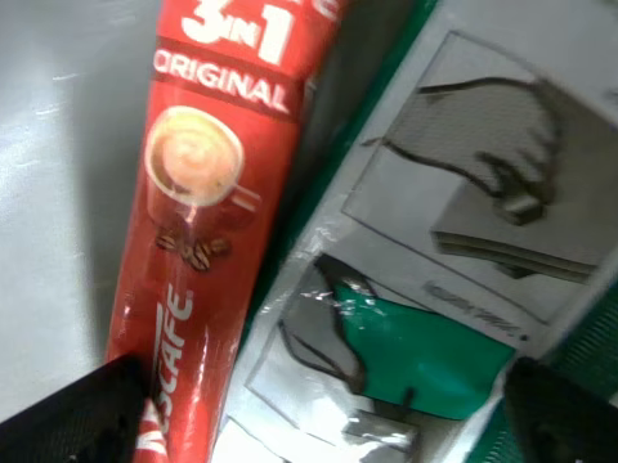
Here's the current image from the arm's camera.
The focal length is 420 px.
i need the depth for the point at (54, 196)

0.092m.

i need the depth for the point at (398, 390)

0.089m.

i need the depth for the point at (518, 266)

0.084m.

